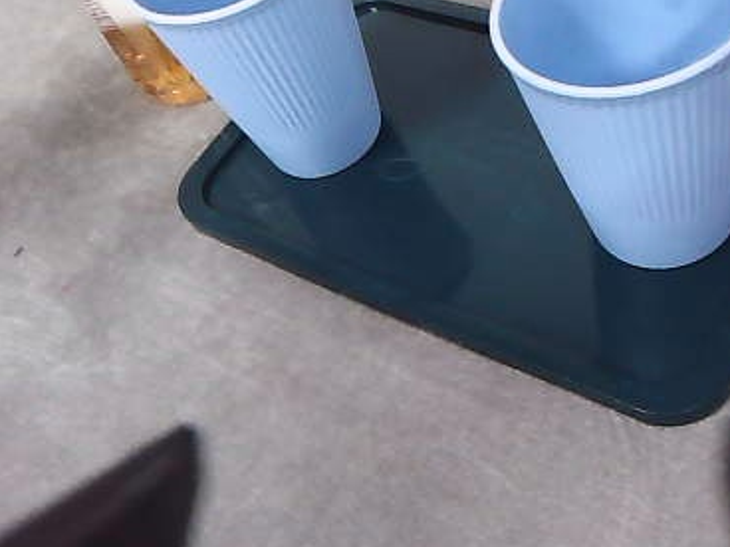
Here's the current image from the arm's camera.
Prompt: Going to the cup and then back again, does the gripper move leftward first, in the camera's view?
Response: no

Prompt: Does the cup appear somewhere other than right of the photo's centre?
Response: no

